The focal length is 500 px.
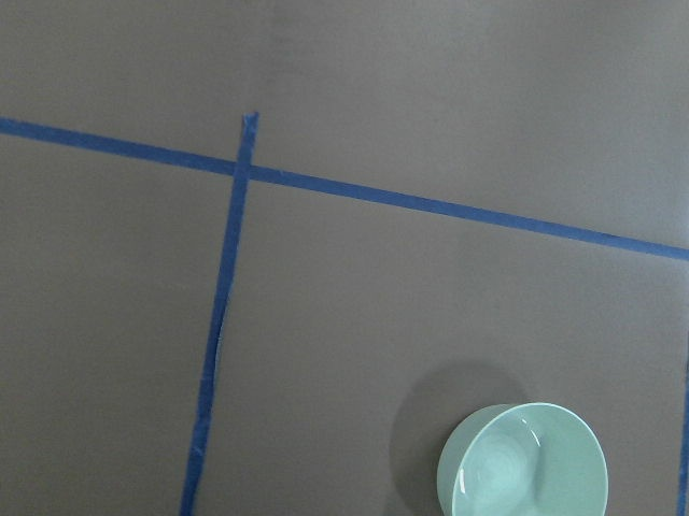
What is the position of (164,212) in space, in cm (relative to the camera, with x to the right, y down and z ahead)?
(-11.2, -3.0, 30.9)

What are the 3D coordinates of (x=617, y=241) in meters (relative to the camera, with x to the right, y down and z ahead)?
(0.222, -0.016, 0.407)

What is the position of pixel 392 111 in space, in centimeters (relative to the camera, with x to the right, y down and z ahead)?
(3.4, -10.7, 35.8)

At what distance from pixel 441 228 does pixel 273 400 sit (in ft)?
0.549

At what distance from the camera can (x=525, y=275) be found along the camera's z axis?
0.381 metres

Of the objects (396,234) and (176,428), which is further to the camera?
(396,234)

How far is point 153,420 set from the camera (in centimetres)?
29.9

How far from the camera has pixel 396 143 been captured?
0.358 m

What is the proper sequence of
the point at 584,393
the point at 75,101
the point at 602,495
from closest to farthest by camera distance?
the point at 75,101 → the point at 602,495 → the point at 584,393

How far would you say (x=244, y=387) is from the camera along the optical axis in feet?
1.037

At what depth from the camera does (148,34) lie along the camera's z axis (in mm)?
314

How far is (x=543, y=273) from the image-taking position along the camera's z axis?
38.6 cm

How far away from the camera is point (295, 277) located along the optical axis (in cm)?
33.0

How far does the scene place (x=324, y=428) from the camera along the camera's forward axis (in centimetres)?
32.9

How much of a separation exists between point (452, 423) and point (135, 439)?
21.0 cm

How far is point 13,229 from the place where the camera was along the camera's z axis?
0.285 meters

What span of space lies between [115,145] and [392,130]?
0.183m

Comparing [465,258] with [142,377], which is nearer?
[142,377]

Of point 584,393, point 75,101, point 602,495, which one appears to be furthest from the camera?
point 584,393

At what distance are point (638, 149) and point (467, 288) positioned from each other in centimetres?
20.2

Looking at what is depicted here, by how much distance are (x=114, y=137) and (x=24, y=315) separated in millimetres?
116

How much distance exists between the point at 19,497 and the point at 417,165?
319mm
